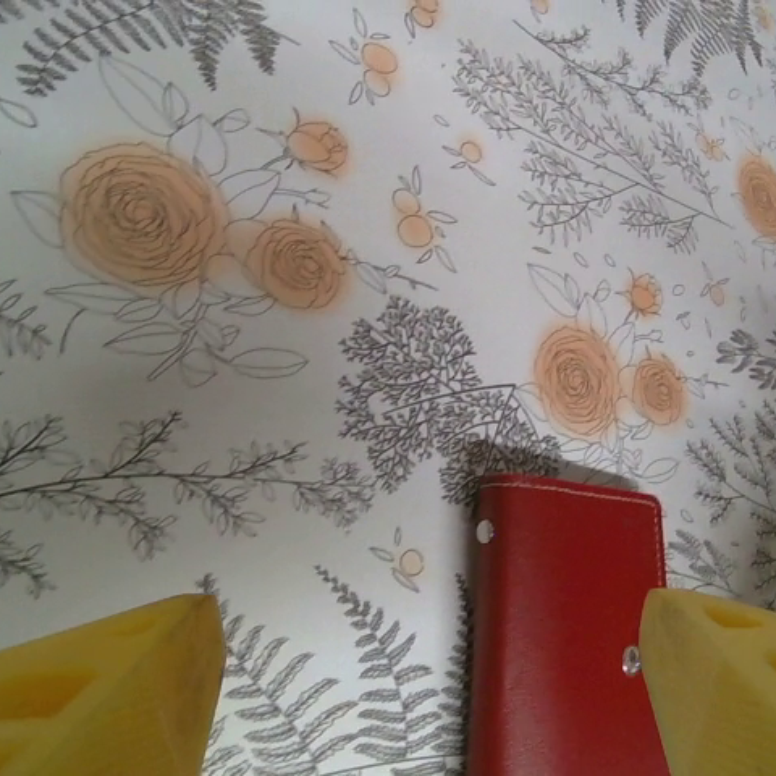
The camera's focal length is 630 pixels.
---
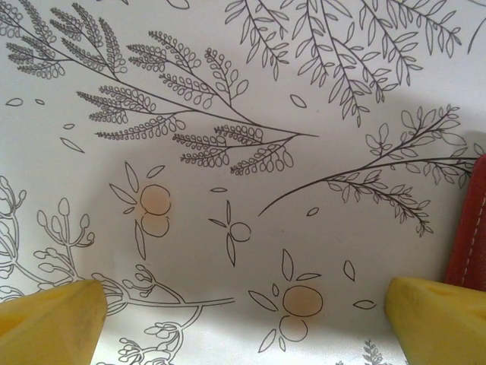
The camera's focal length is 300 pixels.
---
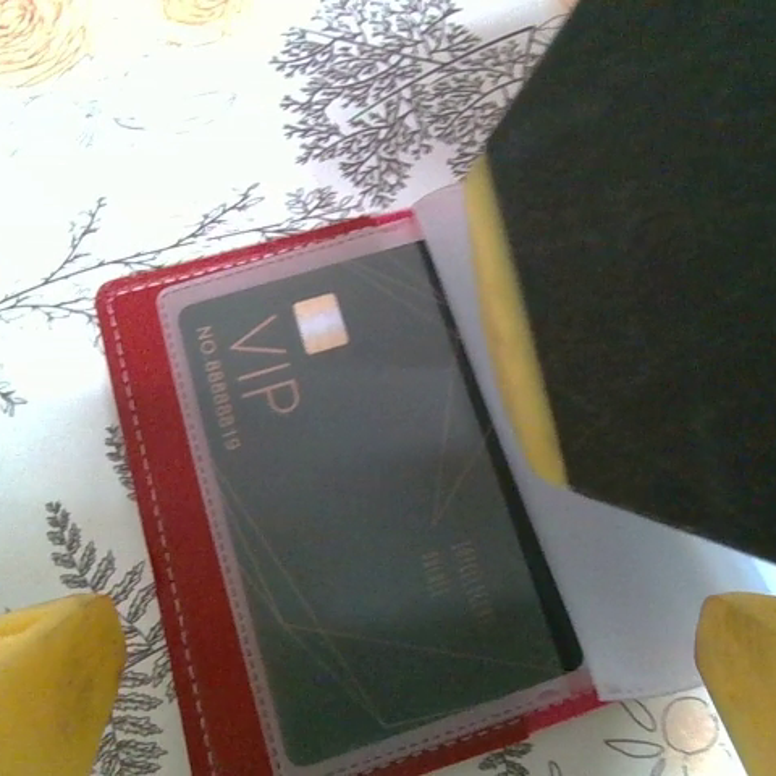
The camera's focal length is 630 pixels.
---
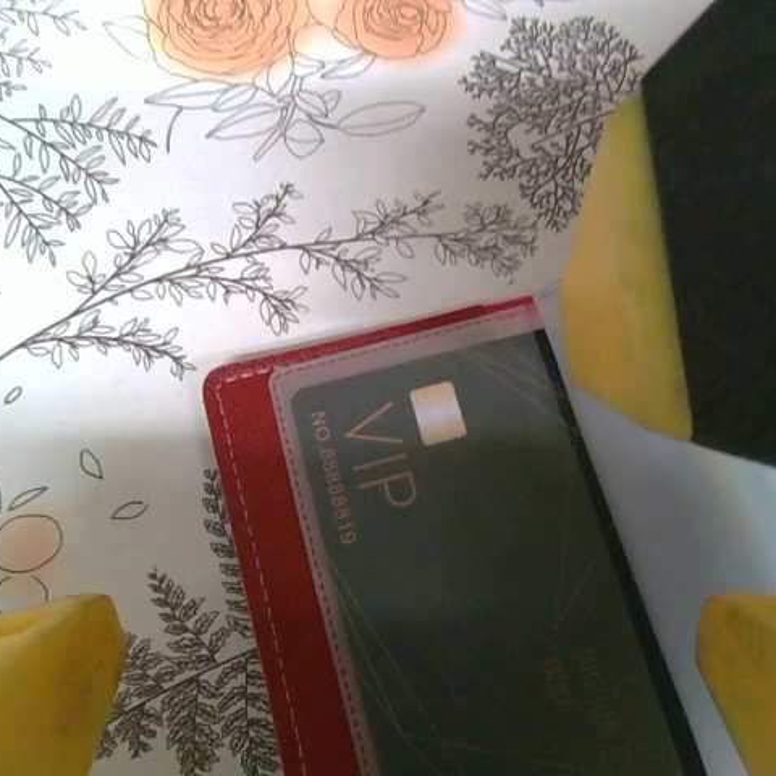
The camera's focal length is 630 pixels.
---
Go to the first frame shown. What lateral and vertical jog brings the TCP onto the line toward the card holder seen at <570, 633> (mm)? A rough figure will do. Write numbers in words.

right forty-one millimetres, down seventy millimetres

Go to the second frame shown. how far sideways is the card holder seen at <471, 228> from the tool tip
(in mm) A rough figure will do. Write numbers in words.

right sixty-three millimetres

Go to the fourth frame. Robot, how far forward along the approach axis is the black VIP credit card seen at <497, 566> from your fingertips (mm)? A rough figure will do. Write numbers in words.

twenty-four millimetres

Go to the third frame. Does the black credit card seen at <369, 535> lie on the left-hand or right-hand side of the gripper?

left

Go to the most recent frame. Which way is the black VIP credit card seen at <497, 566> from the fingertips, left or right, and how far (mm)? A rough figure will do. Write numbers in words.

right thirteen millimetres

